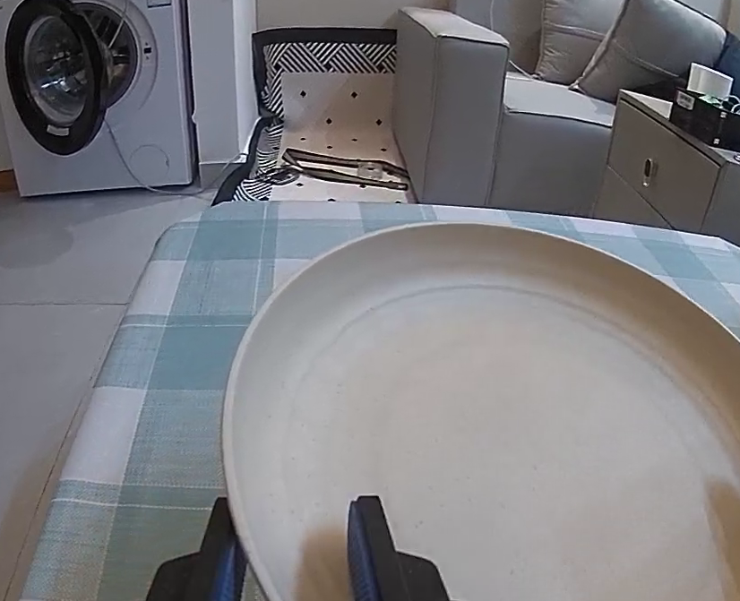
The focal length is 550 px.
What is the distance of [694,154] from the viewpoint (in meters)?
0.861

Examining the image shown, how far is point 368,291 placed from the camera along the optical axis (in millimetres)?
186

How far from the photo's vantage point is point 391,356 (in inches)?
6.86

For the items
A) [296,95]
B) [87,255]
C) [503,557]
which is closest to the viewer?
[503,557]

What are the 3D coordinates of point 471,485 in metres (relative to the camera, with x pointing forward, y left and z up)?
(0.145, -0.029, -0.050)

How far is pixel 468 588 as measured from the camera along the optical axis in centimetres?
12.1

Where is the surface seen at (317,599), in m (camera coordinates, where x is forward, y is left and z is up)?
(0.108, 0.010, -0.065)

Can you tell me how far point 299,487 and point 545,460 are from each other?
75mm

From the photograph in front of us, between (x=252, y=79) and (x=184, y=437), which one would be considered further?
(x=252, y=79)

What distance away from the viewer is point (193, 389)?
0.313 m

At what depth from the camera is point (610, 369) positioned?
0.191 m

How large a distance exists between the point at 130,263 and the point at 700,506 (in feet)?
4.415

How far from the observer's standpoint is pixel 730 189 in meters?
0.794

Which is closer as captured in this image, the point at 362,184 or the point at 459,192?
the point at 459,192

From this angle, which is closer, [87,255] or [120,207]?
[87,255]

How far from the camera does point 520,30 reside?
1.753m

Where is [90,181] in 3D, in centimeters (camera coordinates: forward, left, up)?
(153.9, 85.9, 39.8)

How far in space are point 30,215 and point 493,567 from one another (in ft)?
5.830

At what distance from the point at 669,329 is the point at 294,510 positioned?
0.163 metres

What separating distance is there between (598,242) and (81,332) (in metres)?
1.002

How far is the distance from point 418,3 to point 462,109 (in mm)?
803

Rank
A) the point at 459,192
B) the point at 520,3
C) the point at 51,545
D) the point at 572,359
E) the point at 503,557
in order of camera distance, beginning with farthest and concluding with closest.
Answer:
the point at 520,3
the point at 459,192
the point at 51,545
the point at 572,359
the point at 503,557

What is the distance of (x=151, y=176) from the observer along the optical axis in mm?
1564
